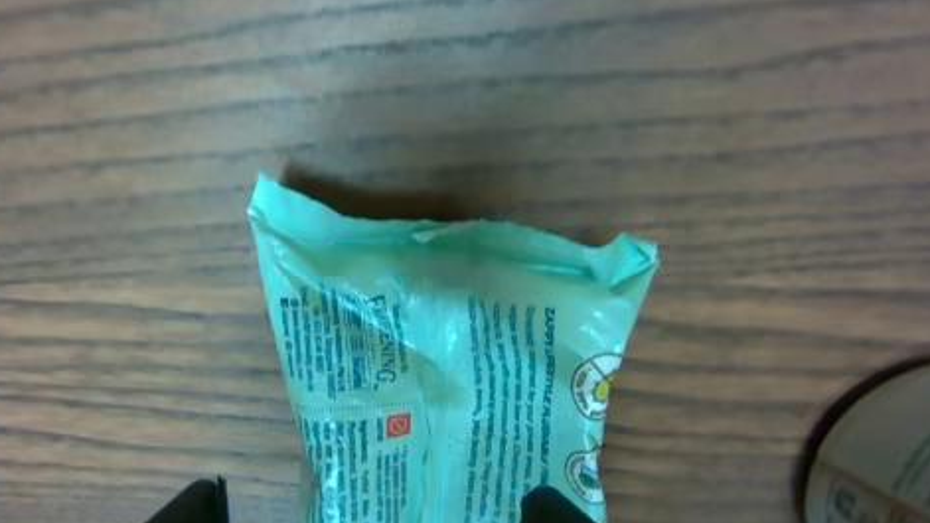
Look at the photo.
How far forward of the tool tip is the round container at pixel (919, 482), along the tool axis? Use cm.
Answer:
2.5
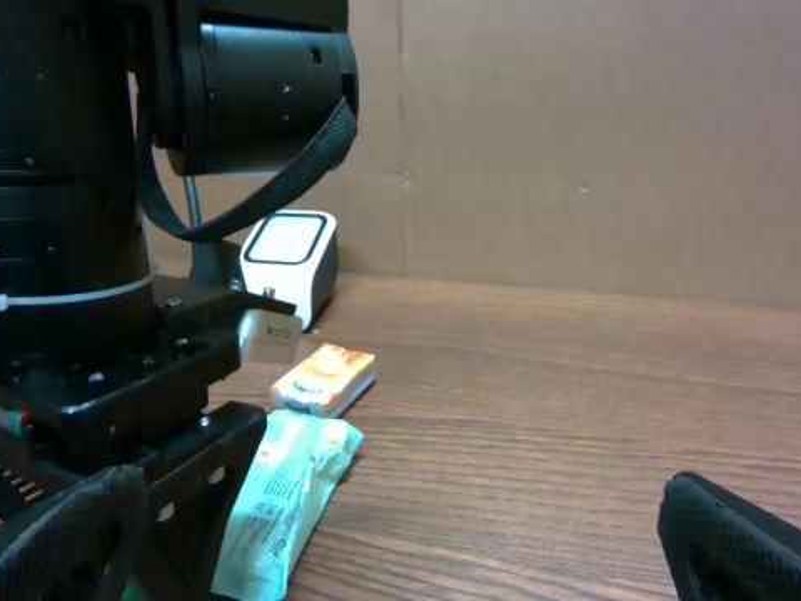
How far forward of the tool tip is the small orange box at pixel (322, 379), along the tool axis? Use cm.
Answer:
27.4
